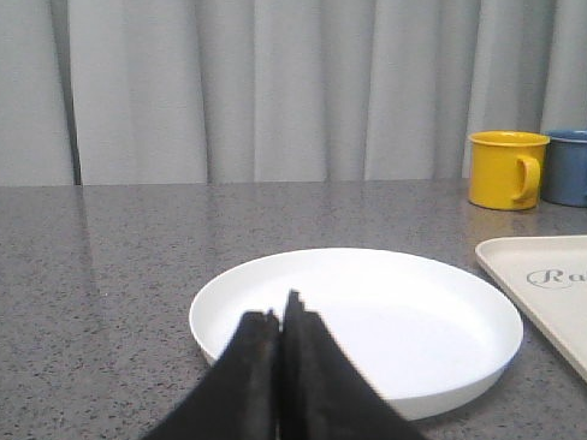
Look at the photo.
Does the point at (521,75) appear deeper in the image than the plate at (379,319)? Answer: Yes.
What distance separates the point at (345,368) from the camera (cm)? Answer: About 9.4 centimeters.
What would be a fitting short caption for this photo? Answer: White bowl on a speckled tabletop
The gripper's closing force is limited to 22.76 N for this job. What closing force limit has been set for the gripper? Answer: The gripper's closing force is limited to 22.76 N.
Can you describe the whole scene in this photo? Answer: A shallow white dish sits on a dark, speckled grey surface, with a cream-coloured item bearing dark lettering partly in view to its right. A yellow mug and a blue piece of crockery stand further back on the right, in front of a pale grey pleated curtain or panel. Dark gripper parts poke up at the bottom of the view.
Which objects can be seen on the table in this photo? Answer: There is a shallow white dish, a yellow mug, a blue piece of crockery and a cream-coloured item with dark lettering.
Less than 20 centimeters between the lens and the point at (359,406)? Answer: Yes.
